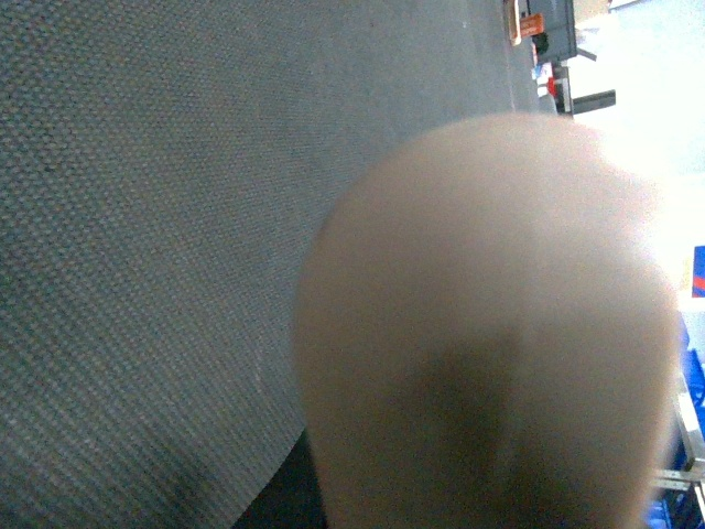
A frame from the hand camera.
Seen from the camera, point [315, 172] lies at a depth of 20.5 centimetres.
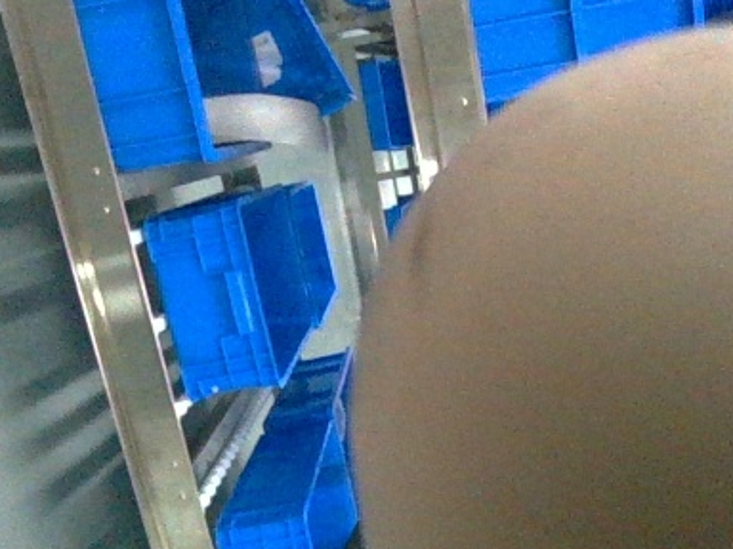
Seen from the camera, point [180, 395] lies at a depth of 136.8 centimetres.
